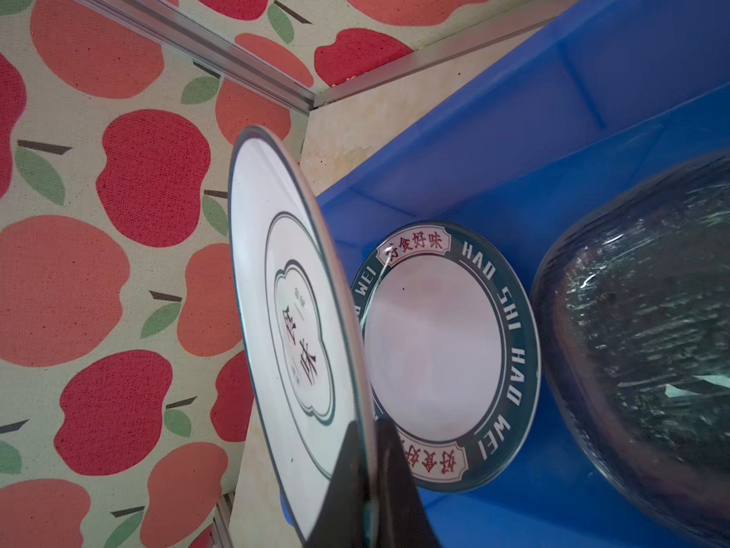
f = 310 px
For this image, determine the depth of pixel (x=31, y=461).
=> 43.3 cm
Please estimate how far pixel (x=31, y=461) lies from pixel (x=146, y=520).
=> 20.9 cm
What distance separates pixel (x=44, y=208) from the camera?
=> 38.9 cm
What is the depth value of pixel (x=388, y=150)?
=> 20.4 cm
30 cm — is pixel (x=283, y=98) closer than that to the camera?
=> No
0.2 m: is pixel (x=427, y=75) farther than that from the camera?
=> Yes
